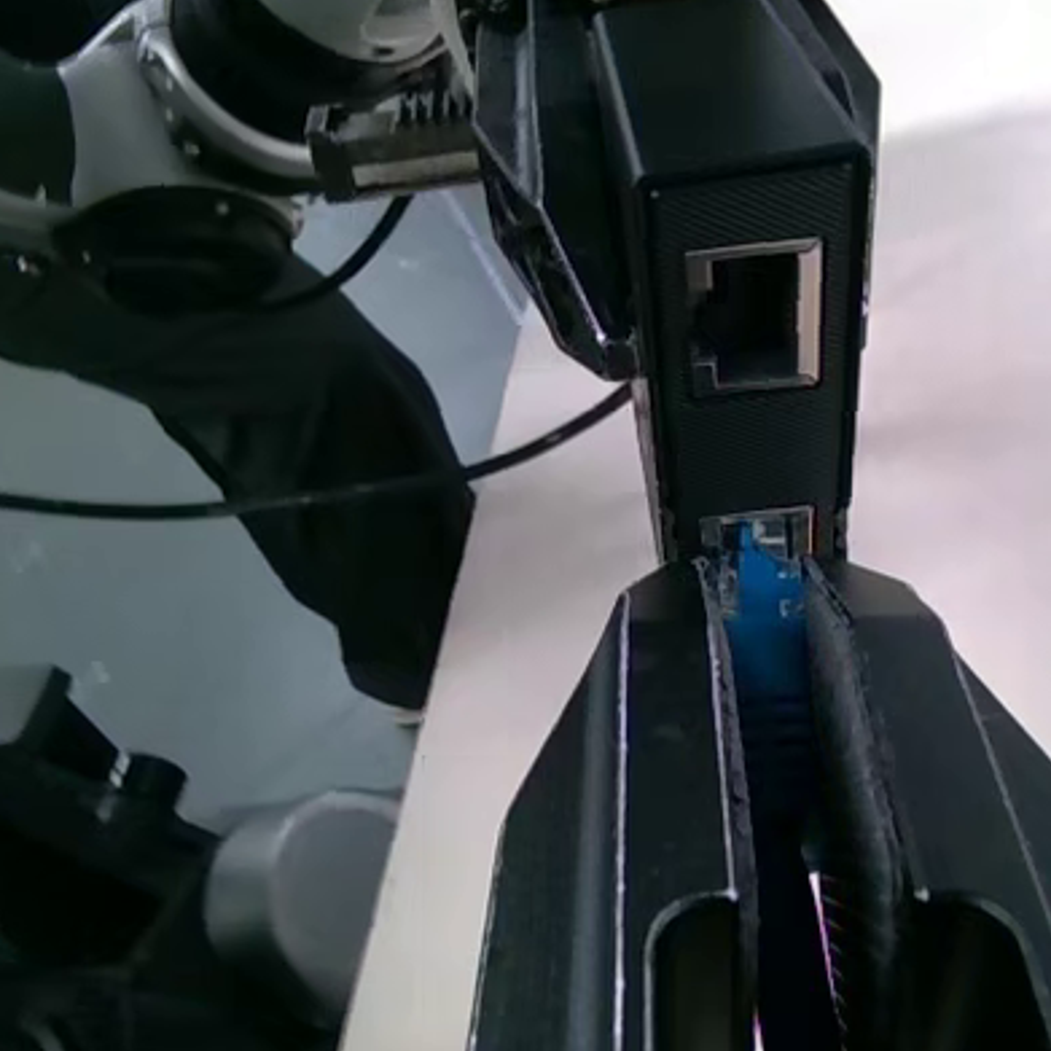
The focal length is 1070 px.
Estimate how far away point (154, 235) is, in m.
0.290
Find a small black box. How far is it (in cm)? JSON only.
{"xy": [735, 272], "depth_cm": 9.1}
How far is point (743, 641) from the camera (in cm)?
8.6
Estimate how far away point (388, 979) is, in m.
0.239
